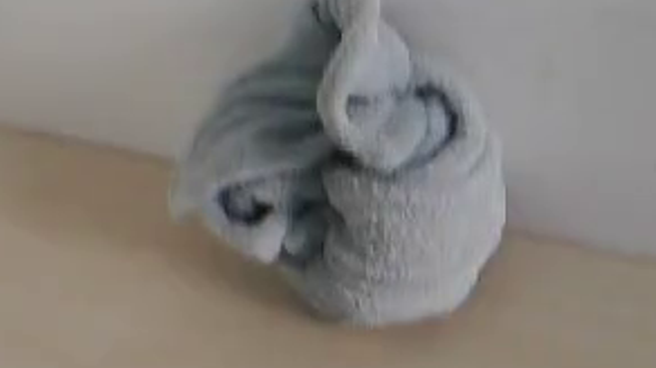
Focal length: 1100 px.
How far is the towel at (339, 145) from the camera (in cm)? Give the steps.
True size ≈ 16.4 cm
Edges: (238, 76), (492, 250)
Size in the image = √((492 − 238)² + (250 − 76)²) = 308 px
Distance = focal length × true size / size in the image = 1100 × 16.4 / 308 = 58.6 cm
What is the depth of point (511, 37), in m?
0.57
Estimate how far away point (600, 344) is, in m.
0.55
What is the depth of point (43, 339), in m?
0.66
